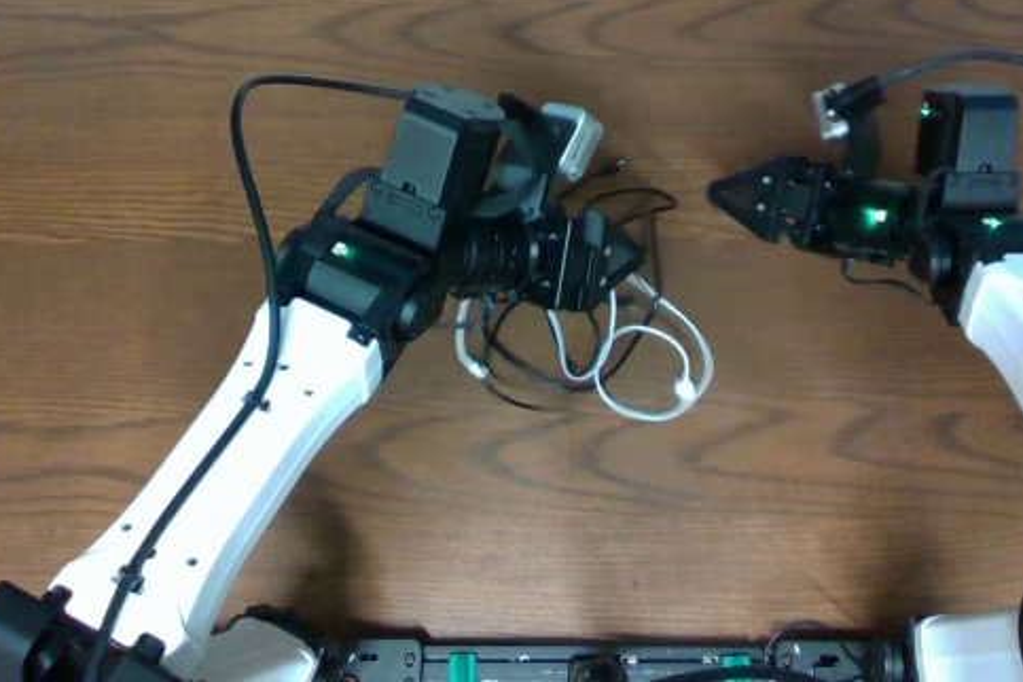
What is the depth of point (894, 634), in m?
0.718
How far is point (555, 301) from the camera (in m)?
0.623
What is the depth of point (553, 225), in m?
0.621
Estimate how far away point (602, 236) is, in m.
0.626
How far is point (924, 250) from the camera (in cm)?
62.2
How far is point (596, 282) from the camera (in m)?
0.634
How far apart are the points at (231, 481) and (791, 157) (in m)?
0.476
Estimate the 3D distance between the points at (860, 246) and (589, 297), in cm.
22.8
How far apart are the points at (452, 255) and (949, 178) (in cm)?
33.5
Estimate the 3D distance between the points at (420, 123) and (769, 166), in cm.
32.6
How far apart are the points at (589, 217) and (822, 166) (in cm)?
19.7
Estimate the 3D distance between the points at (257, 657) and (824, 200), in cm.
50.6
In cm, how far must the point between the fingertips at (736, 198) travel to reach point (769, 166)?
7.7
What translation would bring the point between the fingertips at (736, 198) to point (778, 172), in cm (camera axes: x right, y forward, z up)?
1.3, -8.4, 1.0
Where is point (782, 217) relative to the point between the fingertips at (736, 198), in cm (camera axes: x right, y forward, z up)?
1.7, -8.2, -2.3
